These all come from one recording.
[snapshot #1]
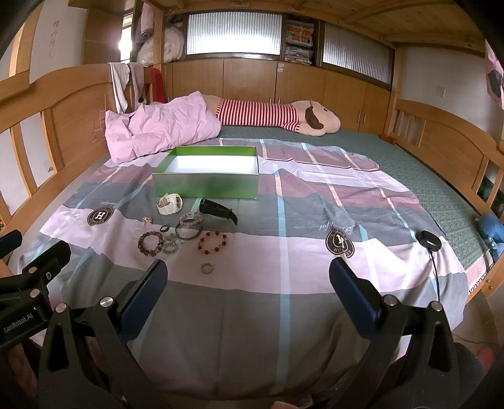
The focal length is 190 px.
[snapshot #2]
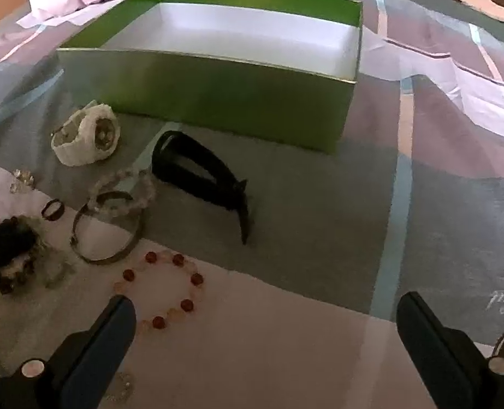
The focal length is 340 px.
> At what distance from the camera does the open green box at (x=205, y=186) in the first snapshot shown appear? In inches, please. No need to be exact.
18 inches
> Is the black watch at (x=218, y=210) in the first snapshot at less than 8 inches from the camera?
nope
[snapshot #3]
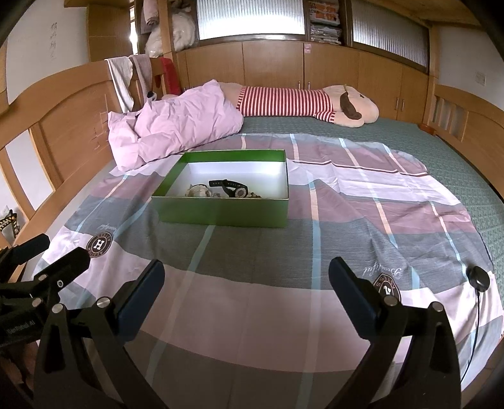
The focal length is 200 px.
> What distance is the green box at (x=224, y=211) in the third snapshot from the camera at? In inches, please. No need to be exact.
14 inches
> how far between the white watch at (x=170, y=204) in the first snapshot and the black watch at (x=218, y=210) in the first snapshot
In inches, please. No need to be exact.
4 inches
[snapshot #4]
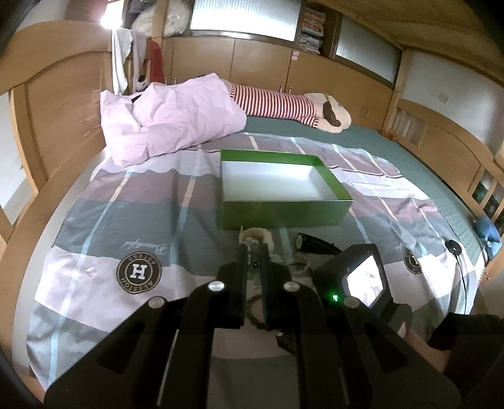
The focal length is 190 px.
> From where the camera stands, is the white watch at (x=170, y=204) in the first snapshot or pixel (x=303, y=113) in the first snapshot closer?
the white watch at (x=170, y=204) in the first snapshot
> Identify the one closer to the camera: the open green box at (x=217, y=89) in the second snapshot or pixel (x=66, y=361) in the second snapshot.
pixel (x=66, y=361) in the second snapshot
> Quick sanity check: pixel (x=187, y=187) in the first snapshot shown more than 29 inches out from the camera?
nope
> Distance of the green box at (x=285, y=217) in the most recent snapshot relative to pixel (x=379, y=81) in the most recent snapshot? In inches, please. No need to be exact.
67 inches
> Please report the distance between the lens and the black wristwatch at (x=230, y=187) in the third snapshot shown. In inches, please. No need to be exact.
18 inches
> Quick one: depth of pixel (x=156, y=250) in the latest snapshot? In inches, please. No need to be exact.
12 inches
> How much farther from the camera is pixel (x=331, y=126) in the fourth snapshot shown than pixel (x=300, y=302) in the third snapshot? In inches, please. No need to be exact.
28 inches
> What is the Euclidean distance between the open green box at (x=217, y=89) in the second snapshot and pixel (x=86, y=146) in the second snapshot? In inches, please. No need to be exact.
5 inches
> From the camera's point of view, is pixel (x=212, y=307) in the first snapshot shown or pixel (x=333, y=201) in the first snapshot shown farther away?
pixel (x=333, y=201) in the first snapshot shown
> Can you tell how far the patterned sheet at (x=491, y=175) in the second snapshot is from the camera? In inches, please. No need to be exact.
10 inches
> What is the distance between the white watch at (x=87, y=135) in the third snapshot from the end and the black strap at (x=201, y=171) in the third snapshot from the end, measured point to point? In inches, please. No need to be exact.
4 inches
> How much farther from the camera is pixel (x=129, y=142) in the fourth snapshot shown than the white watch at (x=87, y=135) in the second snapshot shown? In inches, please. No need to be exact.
8 inches
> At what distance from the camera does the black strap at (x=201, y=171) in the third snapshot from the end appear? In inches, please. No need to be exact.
10 inches
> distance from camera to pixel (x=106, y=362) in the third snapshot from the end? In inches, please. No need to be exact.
3 inches
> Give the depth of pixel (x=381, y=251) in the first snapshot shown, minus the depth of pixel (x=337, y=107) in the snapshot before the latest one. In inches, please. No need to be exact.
-21 inches
